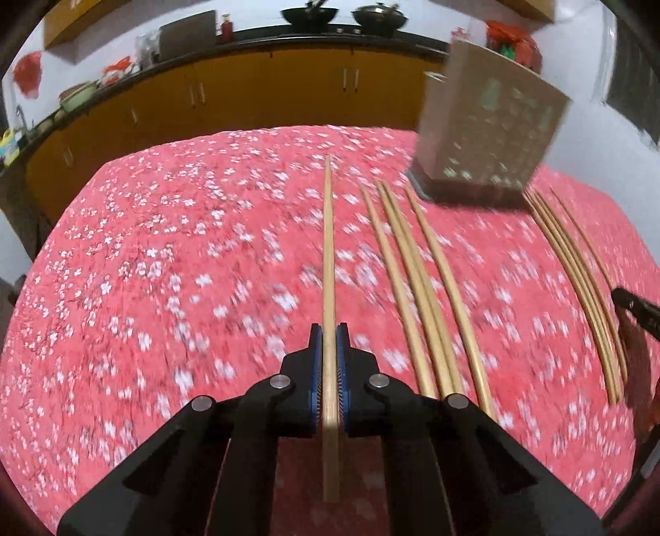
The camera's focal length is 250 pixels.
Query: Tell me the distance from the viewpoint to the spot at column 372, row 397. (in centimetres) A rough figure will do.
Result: 7
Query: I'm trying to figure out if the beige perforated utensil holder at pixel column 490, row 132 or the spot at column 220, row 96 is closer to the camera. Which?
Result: beige perforated utensil holder at pixel column 490, row 132
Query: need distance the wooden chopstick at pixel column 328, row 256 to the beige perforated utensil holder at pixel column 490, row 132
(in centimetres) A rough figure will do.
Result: 16
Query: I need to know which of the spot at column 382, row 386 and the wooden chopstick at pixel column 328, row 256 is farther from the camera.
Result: wooden chopstick at pixel column 328, row 256
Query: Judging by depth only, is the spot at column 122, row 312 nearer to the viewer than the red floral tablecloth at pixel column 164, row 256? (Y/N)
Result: Y
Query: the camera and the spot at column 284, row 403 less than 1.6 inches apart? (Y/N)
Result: N
